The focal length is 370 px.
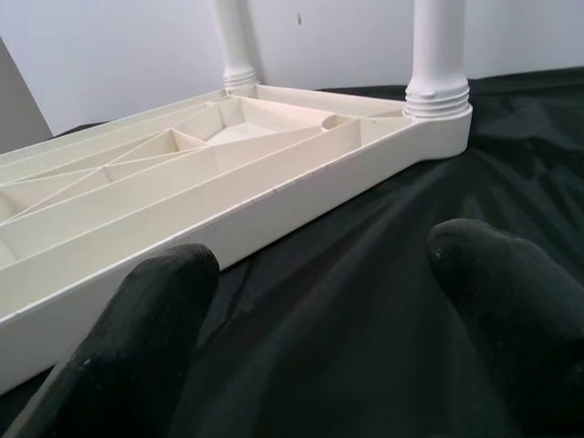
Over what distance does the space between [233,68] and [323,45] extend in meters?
0.137

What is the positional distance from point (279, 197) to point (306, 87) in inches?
15.94

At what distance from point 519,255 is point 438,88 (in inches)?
8.48

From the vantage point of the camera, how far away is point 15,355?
0.156 meters

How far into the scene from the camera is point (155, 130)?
0.429 metres

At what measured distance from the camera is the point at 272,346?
0.507 ft

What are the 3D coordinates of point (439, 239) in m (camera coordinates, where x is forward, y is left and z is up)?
(0.093, -0.037, -0.006)

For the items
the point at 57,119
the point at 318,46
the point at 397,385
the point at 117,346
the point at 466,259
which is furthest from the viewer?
the point at 57,119

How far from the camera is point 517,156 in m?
0.283

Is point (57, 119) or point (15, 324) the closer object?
point (15, 324)

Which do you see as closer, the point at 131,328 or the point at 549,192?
the point at 131,328

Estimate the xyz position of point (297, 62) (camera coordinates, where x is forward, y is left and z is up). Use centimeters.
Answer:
(55.8, -1.0, 23.4)

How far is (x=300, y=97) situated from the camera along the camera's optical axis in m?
0.422

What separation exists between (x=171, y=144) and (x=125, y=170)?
87 mm

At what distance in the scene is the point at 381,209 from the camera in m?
0.241

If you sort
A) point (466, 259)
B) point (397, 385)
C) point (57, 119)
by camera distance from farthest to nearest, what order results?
point (57, 119) → point (397, 385) → point (466, 259)

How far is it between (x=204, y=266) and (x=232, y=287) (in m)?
0.109

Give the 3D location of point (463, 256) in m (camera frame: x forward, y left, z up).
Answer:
(0.083, -0.039, -0.009)

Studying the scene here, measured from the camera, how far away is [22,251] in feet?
0.780

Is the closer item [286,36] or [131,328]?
[131,328]

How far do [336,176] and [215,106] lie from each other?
265 millimetres

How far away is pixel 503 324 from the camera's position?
7.0 centimetres

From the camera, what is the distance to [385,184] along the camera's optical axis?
0.268 metres
